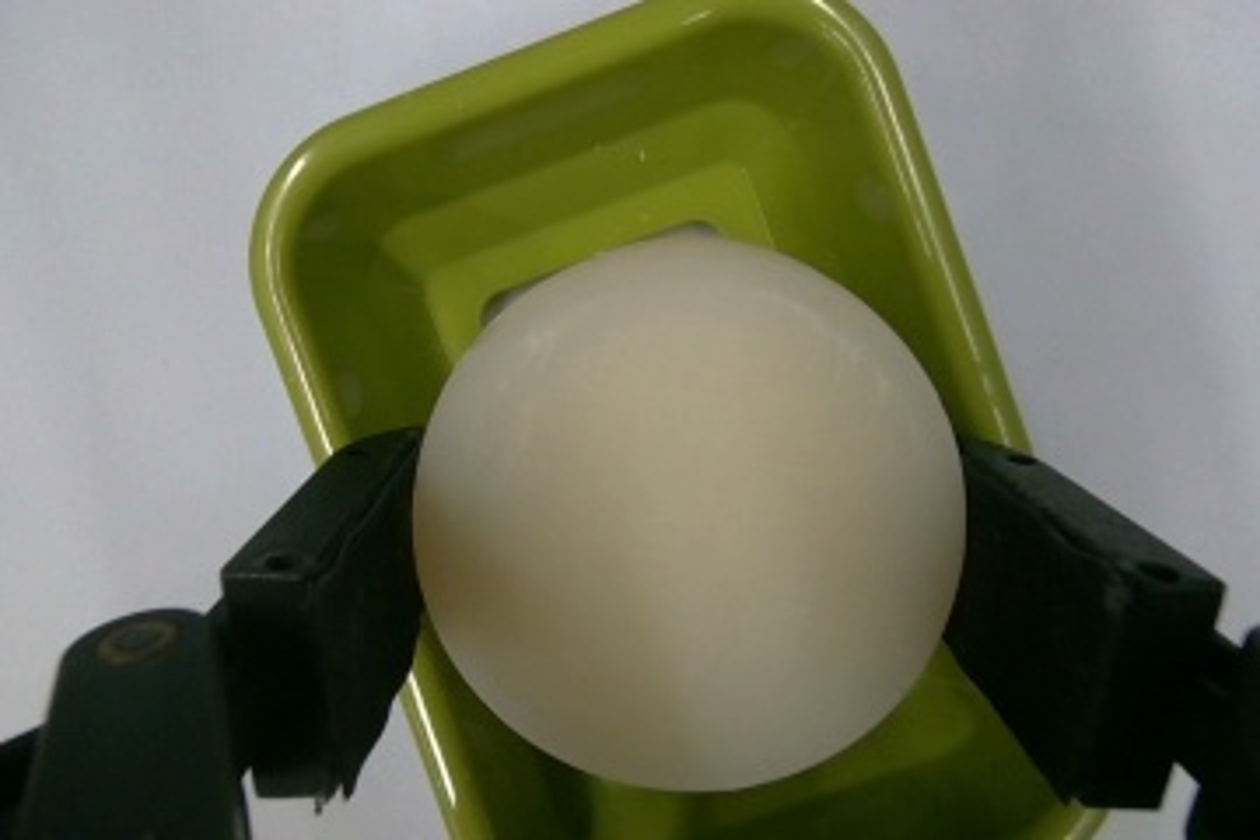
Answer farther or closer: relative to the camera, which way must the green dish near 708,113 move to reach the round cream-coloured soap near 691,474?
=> Closer.
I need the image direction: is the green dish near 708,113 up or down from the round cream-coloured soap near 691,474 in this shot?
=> Up.
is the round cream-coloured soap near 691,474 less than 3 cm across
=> No.
